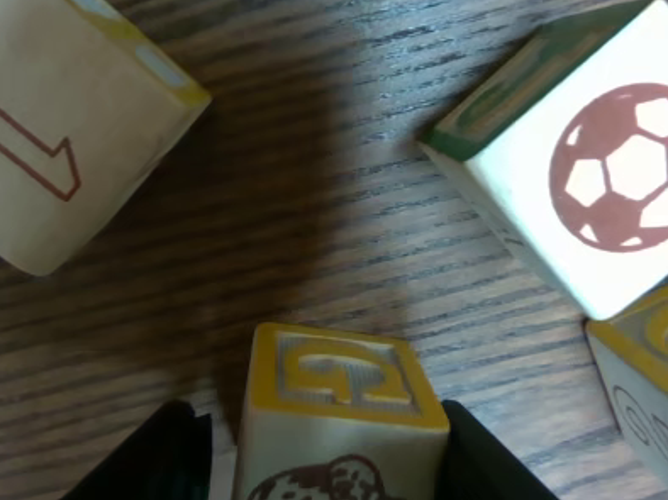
Operator: Determine the lateral and vertical displacement of the end effector required to align it with the wooden cube near 345,422 in the end effector's frame. (in millimetres) Format: JSON Positive means right and down.
Robot: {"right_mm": 7, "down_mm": -15}
Operator: In the photo, does the small cube near 24,109 appear to the left of the hand? Format: JSON
Robot: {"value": true}
Operator: In the tool frame, what's the up-or-down component of the offset to the small cube near 24,109 from the tool axis (millimetres)? Format: JSON Count down as positive.
Robot: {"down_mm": -57}
